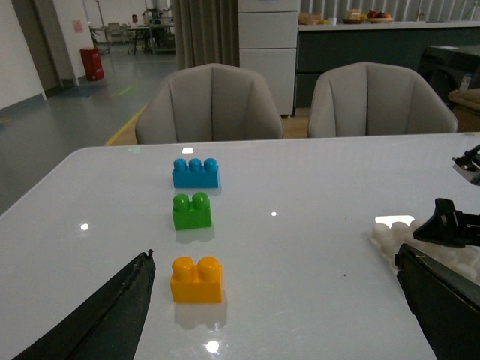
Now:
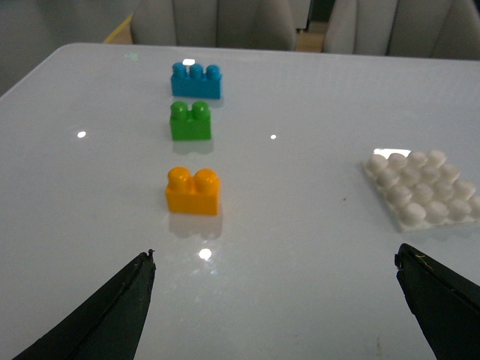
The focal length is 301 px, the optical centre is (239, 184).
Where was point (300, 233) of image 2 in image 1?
[306, 314]
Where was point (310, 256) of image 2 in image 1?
[318, 338]
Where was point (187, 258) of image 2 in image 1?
[193, 351]
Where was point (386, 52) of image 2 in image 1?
[366, 132]
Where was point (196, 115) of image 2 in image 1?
[196, 206]
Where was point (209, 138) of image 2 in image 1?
[210, 225]
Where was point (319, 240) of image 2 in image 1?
[325, 319]
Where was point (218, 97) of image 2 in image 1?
[216, 186]
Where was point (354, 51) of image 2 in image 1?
[337, 133]
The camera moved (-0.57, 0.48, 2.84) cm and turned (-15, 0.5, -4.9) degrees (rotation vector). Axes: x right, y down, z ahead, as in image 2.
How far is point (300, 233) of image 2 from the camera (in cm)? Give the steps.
Match in image 1: (306, 314)
Lens distortion: small
Without the rotation = (306, 314) rotated by (15, -0.5, 4.9) degrees = (291, 233)
Parallax in x = 291 − 300 = -9 px, too small to triangulate
Depth by eye ≈ 37.3 cm
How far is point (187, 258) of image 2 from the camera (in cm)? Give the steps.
Match in image 1: (193, 351)
Lens distortion: small
Without the rotation = (193, 351) rotated by (15, -0.5, 4.9) degrees = (185, 255)
Parallax in y = 255 − 258 = -3 px, too small to triangulate
Depth by eye ≈ 34.1 cm
